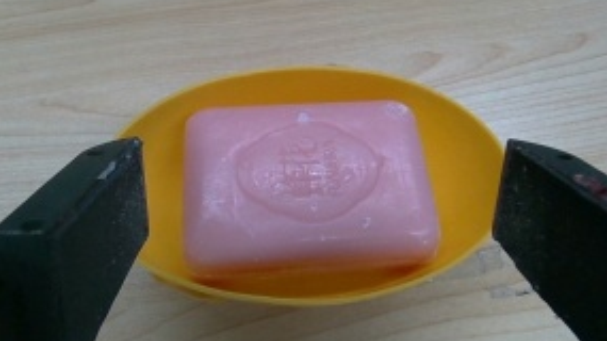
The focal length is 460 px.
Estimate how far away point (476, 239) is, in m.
0.135
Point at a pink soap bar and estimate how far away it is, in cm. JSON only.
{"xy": [309, 197], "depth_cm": 13.7}
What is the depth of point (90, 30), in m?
0.227
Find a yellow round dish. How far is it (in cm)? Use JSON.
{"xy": [463, 150], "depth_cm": 15.5}
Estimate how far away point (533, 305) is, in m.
0.182
